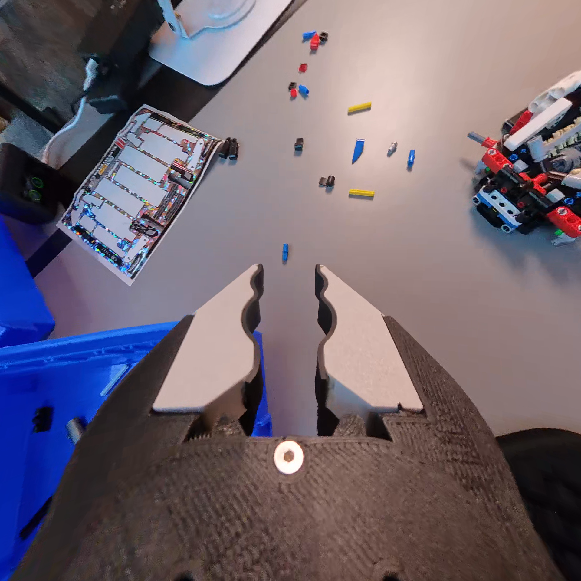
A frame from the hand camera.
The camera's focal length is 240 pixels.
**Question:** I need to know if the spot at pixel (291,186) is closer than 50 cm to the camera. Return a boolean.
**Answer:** True

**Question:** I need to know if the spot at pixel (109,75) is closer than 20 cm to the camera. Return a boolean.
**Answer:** False

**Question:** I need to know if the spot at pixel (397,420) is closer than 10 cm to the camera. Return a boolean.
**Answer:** True

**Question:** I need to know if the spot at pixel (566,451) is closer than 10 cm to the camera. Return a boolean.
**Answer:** False

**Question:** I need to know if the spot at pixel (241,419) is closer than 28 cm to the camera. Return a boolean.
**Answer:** True

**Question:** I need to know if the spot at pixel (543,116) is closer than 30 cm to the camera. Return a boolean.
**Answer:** True

